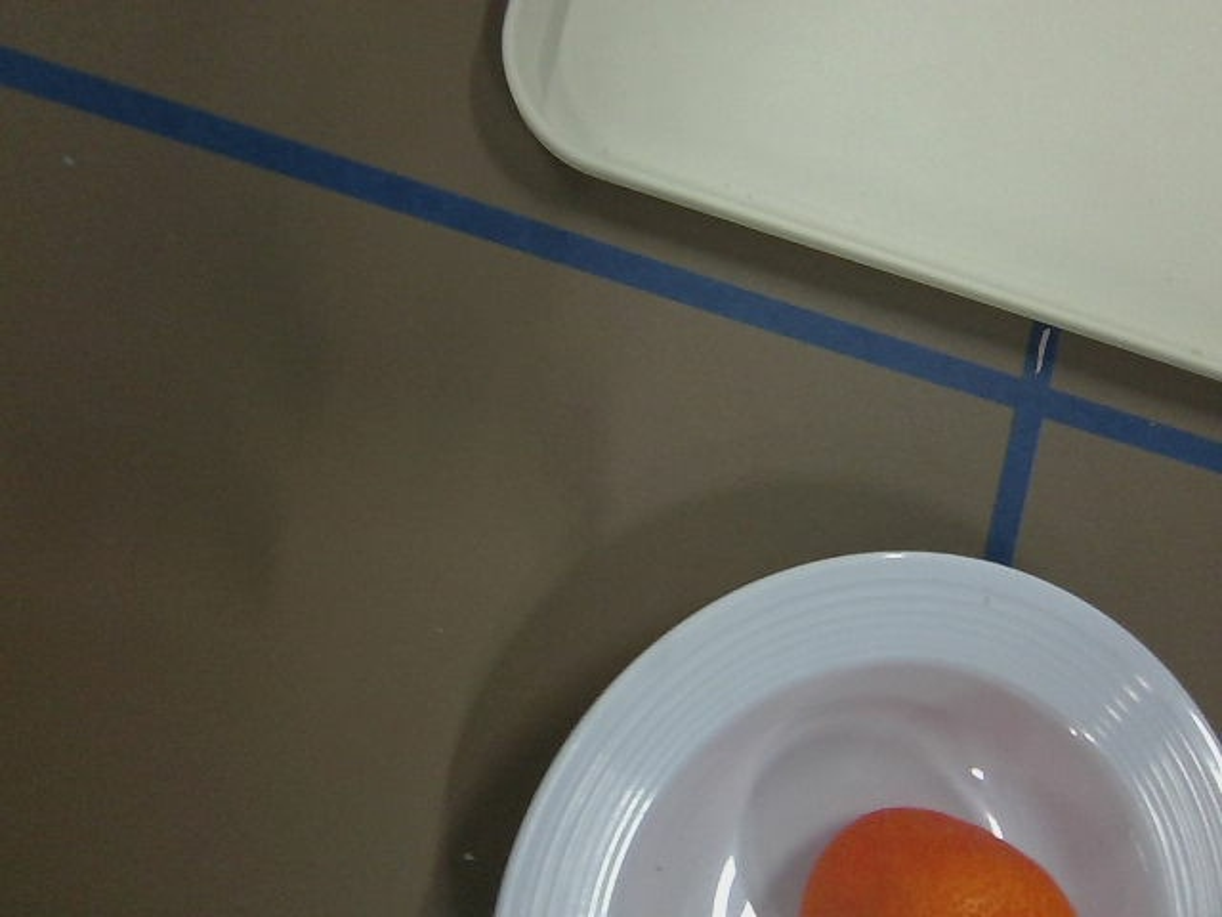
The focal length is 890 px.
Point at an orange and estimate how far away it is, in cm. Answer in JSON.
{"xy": [902, 860], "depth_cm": 23.1}
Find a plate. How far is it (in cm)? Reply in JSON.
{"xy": [842, 688], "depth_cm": 24.4}
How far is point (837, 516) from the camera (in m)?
0.273
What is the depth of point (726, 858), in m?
0.251
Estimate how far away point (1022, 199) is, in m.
0.289
